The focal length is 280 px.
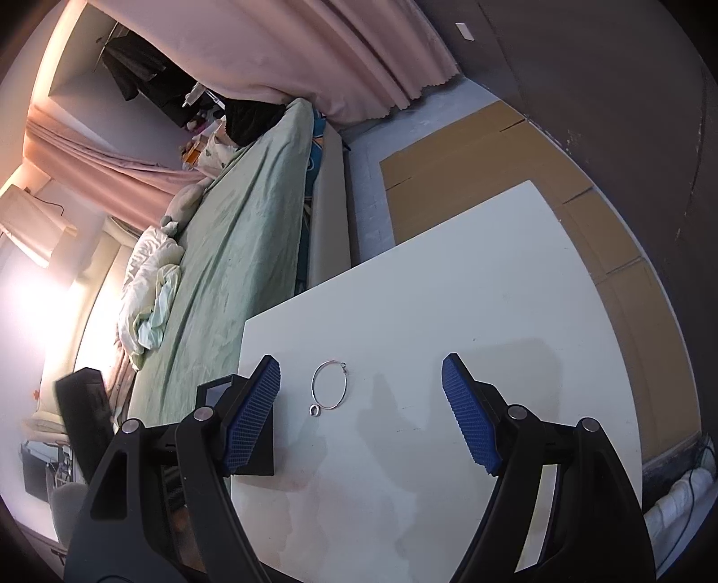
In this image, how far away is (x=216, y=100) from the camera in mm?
1310

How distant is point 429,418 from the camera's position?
0.641 ft

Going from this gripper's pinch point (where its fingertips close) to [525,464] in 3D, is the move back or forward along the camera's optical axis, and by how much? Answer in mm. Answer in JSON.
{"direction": "back", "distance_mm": 78}

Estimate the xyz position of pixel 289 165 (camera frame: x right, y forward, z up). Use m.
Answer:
(-0.226, 0.810, 0.392)

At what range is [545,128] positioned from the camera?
0.693 metres

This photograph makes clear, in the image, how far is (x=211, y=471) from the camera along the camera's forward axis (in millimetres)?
50

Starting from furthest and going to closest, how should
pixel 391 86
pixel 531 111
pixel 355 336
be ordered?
pixel 391 86, pixel 531 111, pixel 355 336

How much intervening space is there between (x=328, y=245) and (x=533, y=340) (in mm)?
688

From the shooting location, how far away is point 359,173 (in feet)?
4.376

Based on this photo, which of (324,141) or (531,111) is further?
(324,141)

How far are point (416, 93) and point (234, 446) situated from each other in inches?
65.63

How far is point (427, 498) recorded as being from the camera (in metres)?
0.160

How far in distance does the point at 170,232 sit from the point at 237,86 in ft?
3.187

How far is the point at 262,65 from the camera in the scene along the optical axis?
1.032 m

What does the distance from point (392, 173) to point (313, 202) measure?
47.5 centimetres

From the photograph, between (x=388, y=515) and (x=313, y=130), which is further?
(x=313, y=130)

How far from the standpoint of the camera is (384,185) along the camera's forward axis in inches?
45.49

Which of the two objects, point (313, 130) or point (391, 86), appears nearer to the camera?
point (313, 130)

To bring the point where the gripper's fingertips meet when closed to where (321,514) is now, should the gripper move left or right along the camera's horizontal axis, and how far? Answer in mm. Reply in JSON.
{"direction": "left", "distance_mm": 38}

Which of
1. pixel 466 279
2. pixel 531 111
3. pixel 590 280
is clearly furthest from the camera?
pixel 531 111

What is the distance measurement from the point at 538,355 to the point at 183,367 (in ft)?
2.263

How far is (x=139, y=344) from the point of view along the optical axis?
877 millimetres

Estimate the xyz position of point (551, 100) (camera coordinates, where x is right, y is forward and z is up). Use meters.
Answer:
(0.571, 0.526, 0.556)

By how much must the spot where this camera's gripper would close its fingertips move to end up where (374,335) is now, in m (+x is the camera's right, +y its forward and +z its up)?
(0.013, 0.137, -0.011)

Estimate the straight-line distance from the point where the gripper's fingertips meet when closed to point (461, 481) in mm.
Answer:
129

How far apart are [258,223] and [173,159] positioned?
6.417 feet

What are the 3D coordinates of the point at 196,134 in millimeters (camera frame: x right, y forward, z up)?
(-1555, 1990, 1452)
